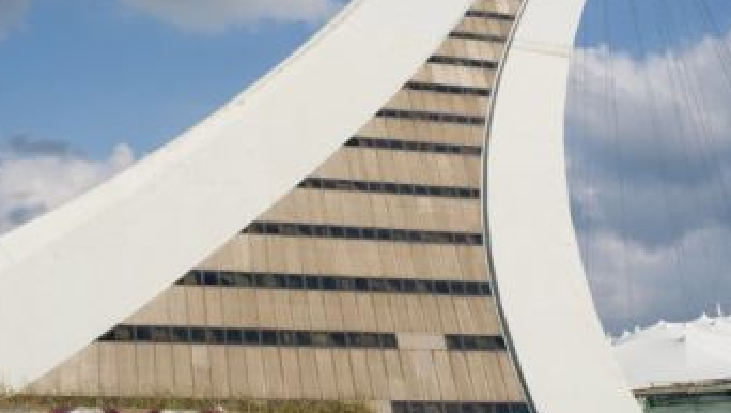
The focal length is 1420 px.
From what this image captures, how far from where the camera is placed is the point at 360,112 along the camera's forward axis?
44.7 meters

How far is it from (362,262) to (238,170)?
4.67 m

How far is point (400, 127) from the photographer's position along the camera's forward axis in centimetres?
4516

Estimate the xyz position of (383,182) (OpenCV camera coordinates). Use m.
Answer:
(0.56, -0.72, 43.51)

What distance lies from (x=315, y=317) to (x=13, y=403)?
104 ft

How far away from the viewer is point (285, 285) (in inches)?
1589

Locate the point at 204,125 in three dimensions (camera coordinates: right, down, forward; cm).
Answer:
(-498, -250, 4425)

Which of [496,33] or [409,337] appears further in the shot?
[496,33]

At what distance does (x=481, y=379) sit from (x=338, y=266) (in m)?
5.27

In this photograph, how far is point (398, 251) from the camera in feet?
139

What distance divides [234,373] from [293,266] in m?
4.26

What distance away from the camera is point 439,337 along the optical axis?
40.8 metres

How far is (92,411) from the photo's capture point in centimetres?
837

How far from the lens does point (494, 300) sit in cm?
4242

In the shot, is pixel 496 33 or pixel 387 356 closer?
pixel 387 356

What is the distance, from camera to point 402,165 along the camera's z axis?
4426 centimetres

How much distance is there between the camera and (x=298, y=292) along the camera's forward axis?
4023 cm

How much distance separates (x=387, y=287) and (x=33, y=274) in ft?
32.7

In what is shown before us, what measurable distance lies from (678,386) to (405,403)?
1487 cm

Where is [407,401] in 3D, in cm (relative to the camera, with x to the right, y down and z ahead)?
(114, 531, 3856)
